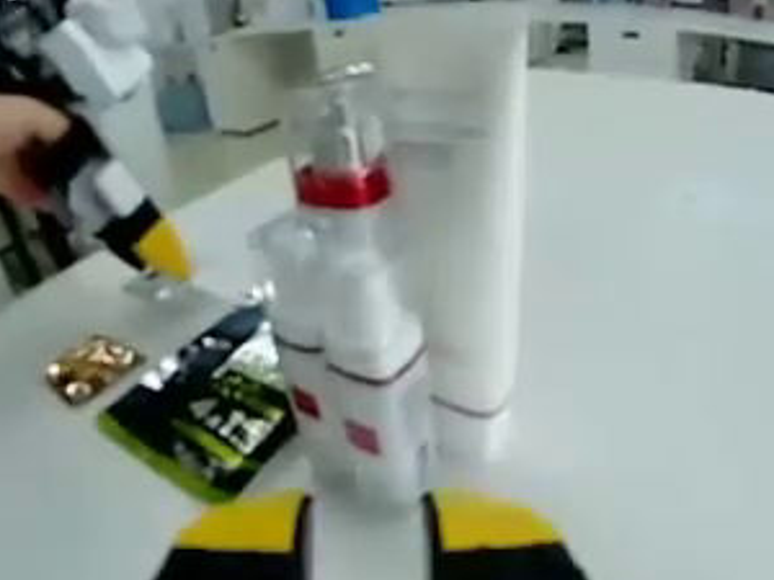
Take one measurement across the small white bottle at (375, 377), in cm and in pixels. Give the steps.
Real size ≈ 3.3 cm
Edges: (332, 384), (426, 370)
Size in the image = √((426 - 332)² + (384 - 370)²) = 95 px
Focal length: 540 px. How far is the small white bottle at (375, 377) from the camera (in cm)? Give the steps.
Distance = focal length × real size / size in the image = 540 × 3.3 / 95 = 18.8 cm
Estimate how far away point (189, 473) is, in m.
0.247
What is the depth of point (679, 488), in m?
0.200
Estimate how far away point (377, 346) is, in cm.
17.1
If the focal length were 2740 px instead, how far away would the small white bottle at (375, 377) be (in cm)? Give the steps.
Distance = focal length × real size / size in the image = 2740 × 3.3 / 95 = 95.2 cm
